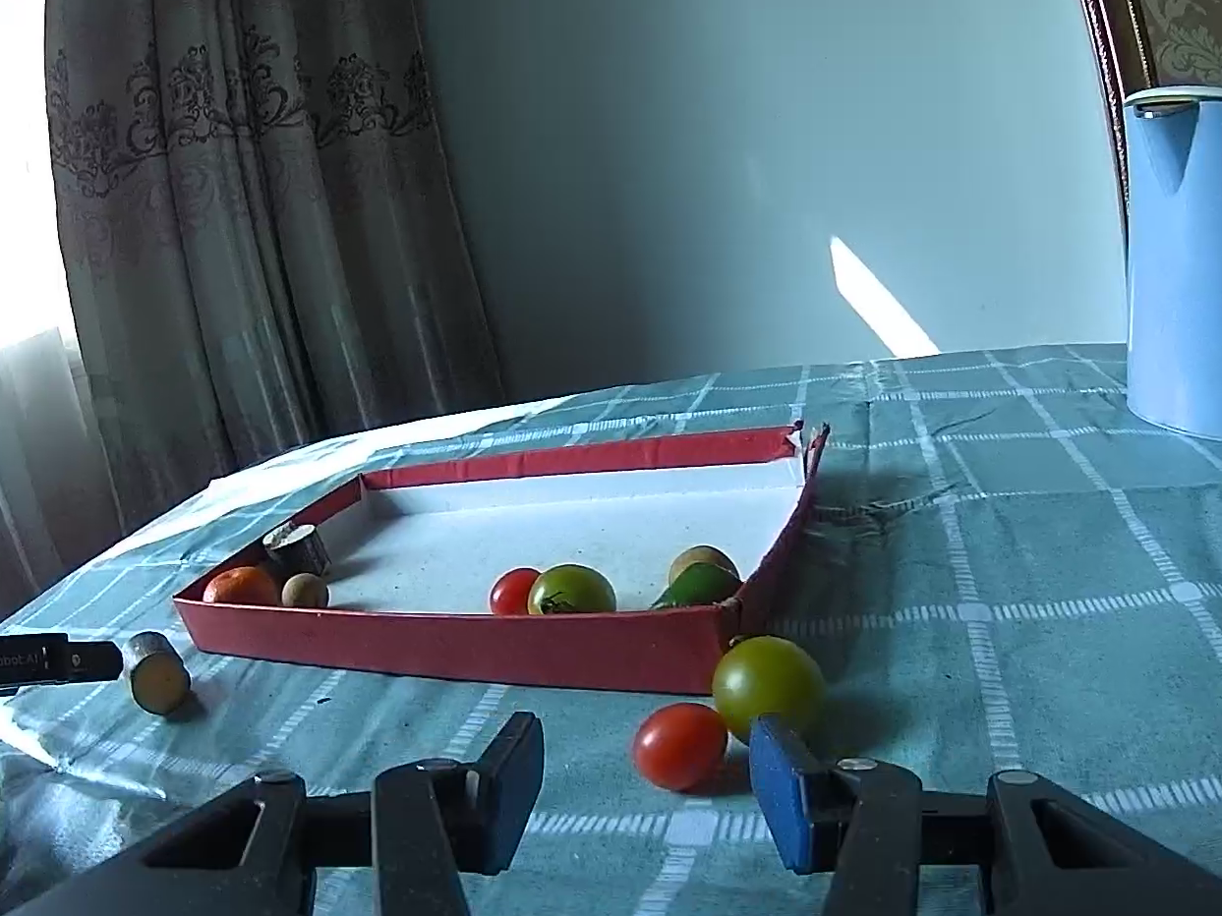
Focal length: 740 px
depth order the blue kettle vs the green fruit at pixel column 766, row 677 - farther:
the blue kettle
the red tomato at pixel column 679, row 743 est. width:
0.03 m
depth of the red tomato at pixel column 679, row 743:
0.20 m
